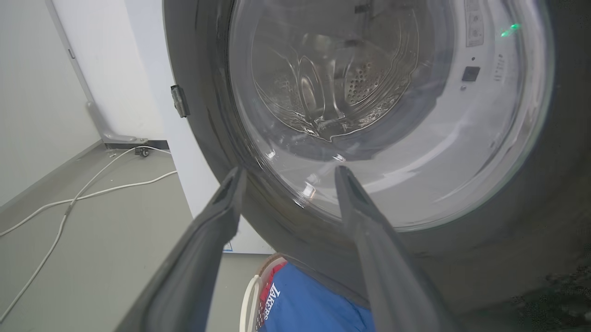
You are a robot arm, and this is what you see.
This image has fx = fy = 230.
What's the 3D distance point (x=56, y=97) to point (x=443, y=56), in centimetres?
~127.4 cm
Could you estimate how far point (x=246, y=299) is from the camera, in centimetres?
~35.5 cm
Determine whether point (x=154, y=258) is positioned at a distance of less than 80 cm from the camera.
Yes
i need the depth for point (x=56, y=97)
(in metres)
~0.846 m
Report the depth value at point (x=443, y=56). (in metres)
~0.341 m
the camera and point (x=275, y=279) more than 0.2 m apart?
Yes
